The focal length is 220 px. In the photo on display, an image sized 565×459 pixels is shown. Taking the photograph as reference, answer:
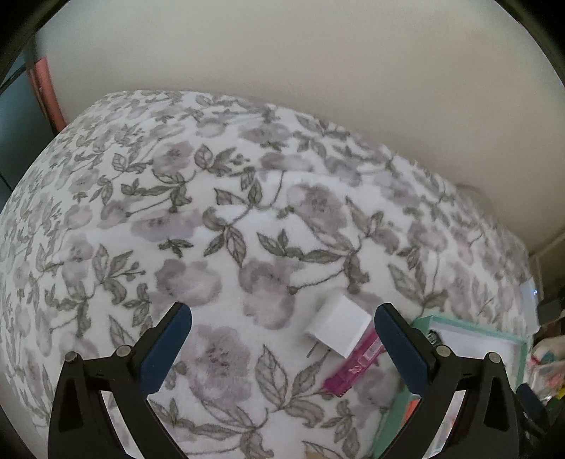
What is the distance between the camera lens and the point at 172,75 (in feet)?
1.15

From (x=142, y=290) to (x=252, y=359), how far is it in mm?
124

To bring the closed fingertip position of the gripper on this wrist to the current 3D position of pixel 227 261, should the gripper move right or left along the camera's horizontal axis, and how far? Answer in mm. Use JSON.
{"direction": "left", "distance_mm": 51}

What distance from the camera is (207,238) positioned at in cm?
21.0

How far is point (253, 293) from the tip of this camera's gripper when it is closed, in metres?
0.07

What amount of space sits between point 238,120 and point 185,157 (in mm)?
114

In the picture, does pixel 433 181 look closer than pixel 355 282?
No

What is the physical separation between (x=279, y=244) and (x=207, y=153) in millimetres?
167

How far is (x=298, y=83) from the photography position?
313mm

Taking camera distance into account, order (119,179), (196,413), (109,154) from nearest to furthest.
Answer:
(196,413) < (119,179) < (109,154)

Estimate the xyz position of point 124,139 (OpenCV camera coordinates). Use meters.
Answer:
(-0.281, -0.185, 0.279)

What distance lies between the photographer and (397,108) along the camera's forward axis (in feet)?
0.92

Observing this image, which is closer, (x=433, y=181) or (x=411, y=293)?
(x=411, y=293)

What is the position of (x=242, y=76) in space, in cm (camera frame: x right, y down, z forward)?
(-7.7, -32.6, 32.8)

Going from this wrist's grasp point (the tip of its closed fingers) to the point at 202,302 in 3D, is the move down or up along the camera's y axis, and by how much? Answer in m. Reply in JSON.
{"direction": "down", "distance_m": 0.020}

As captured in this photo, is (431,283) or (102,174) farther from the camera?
(102,174)

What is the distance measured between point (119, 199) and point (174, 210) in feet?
0.31

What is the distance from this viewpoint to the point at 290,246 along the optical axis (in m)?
0.22

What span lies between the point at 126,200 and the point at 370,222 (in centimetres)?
30.2

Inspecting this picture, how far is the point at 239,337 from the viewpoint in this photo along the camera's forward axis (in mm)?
173

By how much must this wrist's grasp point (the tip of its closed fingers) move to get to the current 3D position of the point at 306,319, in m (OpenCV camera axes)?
(0.023, 0.034, 0.055)

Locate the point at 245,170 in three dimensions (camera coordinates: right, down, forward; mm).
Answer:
(-45, -89, 257)

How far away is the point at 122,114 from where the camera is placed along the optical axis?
321 mm

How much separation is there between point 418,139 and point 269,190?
0.30 m

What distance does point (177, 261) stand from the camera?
0.20 m

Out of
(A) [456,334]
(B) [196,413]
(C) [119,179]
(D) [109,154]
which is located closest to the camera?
(B) [196,413]

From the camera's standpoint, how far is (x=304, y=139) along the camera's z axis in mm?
298
